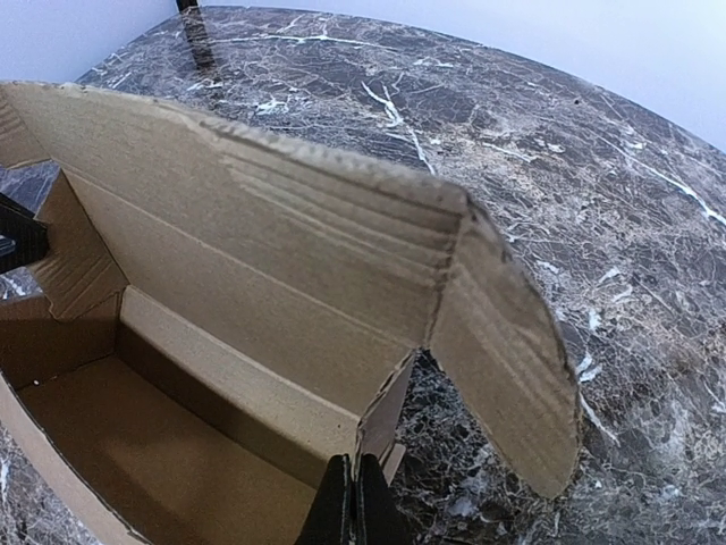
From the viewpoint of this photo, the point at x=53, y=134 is 0.103m away.
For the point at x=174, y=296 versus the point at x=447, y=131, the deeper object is the point at x=447, y=131.
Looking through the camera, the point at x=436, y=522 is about 0.159m away.
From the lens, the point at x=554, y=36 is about 0.369m away.
